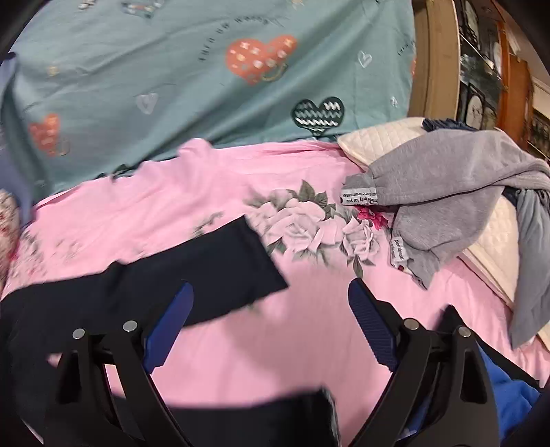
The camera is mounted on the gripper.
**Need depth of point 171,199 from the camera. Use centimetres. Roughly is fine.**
33 centimetres.

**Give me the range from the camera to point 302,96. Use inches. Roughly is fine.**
18 inches.

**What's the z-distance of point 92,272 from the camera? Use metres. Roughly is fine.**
0.24 metres.

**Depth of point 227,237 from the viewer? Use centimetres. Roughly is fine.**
28 centimetres.

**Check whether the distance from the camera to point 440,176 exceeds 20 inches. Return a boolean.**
False

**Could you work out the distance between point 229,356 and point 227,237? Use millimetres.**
154 millimetres.

